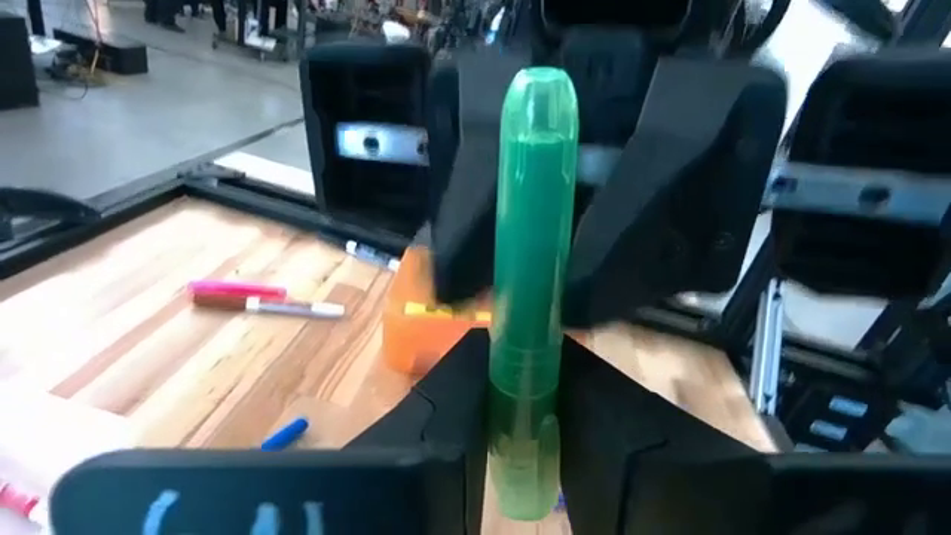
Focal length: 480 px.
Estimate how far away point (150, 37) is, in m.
4.80
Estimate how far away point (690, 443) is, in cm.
6.0
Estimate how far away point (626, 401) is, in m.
0.07
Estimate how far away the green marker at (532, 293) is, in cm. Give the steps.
Physical size ≈ 1.0 cm
Edge pixels: (493, 291), (560, 295)
Apparent size = sqrt((560 - 493)^2 + (295 - 291)^2) = 67 px
Depth = focal length * physical size / apparent size = 480 * 1.0 / 67 = 7.2 cm
